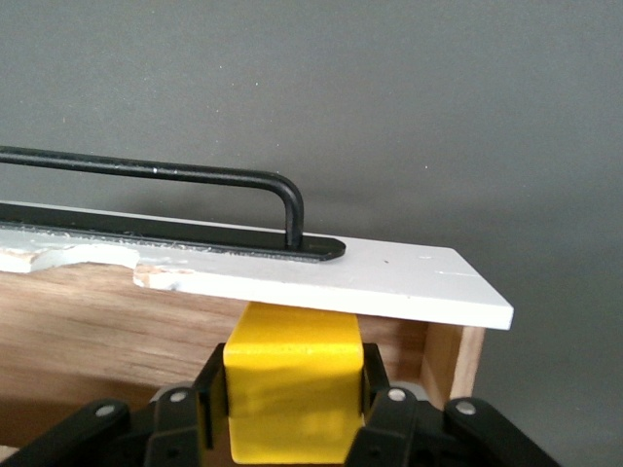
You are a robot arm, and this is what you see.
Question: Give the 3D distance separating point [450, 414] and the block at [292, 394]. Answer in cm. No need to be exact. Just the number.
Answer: 5

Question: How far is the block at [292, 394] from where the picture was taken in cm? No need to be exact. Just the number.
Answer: 13

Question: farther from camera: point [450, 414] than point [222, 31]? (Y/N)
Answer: N

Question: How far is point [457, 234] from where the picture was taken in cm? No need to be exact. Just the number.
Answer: 32

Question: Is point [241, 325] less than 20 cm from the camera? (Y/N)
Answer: Y

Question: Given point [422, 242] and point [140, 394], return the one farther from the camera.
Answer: point [422, 242]

